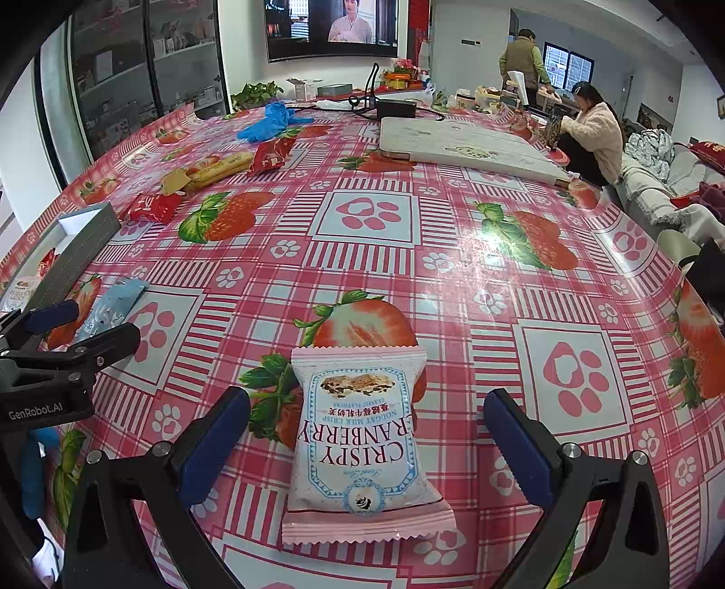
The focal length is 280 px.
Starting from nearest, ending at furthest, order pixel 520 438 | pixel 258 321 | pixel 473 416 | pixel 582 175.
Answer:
1. pixel 520 438
2. pixel 473 416
3. pixel 258 321
4. pixel 582 175

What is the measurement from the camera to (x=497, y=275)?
161 mm

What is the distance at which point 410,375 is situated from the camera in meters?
0.105

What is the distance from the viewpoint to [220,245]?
18.1 centimetres

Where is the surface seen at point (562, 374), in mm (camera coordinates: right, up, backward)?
(103, -34, -117)

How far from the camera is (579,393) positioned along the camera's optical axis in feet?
0.360

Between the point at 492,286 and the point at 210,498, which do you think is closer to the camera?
the point at 210,498

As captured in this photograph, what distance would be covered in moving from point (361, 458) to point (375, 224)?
15.4 centimetres

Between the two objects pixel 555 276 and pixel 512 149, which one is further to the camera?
pixel 512 149

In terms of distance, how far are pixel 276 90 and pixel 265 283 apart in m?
2.294

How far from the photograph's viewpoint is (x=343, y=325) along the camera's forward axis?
0.454 feet

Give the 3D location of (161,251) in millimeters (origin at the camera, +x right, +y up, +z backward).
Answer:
(-168, 48, -182)

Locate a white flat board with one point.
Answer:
(462, 145)

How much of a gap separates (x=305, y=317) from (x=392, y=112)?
419 mm

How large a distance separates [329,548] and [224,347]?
0.105 metres

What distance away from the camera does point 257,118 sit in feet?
1.552

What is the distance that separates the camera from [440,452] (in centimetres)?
9.9

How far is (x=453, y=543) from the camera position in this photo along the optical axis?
74mm
